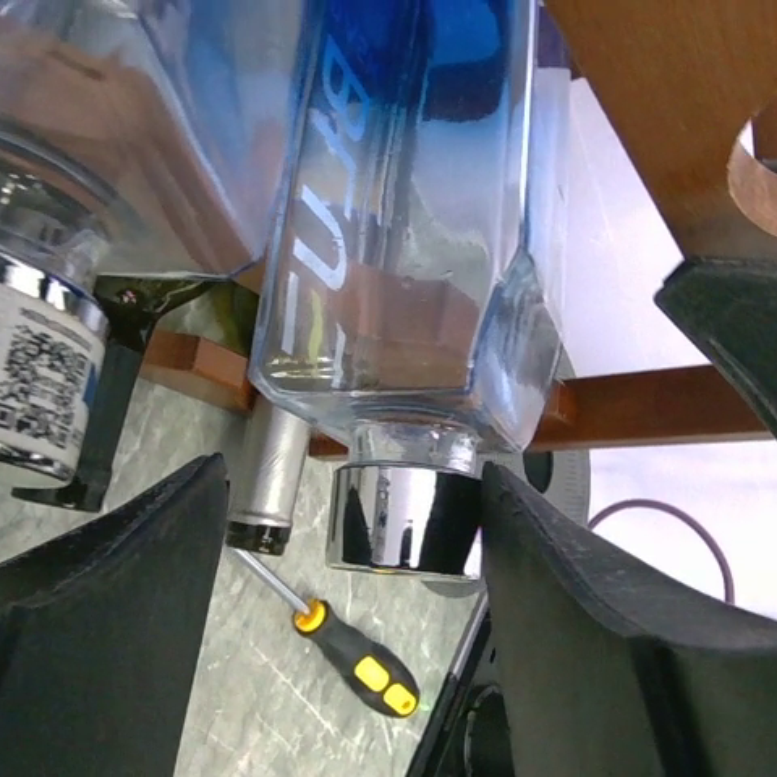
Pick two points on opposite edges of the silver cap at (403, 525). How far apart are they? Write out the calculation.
True span ≈ 2.1 cm
Edges: (399, 572), (410, 464)
Span in the image = √((410 − 399)² + (572 − 464)²) = 109 px
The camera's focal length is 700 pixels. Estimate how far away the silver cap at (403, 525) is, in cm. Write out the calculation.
Depth = focal length × true span / span in the image = 700 × 2.1 / 109 = 13.5 cm
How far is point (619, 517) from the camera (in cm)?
70.9
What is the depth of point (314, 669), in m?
0.374
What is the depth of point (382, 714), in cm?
42.0
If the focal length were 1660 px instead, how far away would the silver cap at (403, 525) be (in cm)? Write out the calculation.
Depth = focal length × true span / span in the image = 1660 × 2.1 / 109 = 32.0 cm
